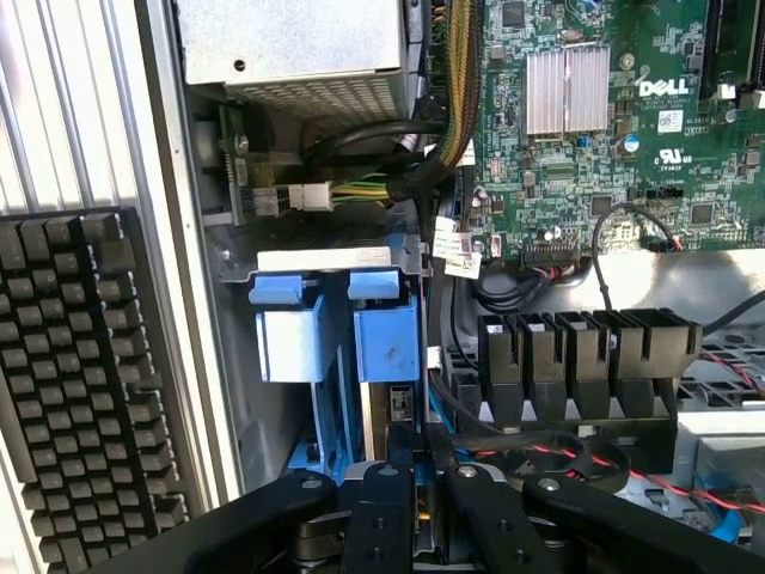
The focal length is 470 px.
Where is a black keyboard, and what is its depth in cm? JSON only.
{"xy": [89, 403], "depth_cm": 32.8}
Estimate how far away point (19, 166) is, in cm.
31.9
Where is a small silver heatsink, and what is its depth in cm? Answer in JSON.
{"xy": [567, 80], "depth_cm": 25.5}
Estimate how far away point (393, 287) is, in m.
0.153
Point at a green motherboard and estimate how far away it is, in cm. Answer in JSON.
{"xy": [617, 101], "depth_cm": 26.3}
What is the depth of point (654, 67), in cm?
25.8
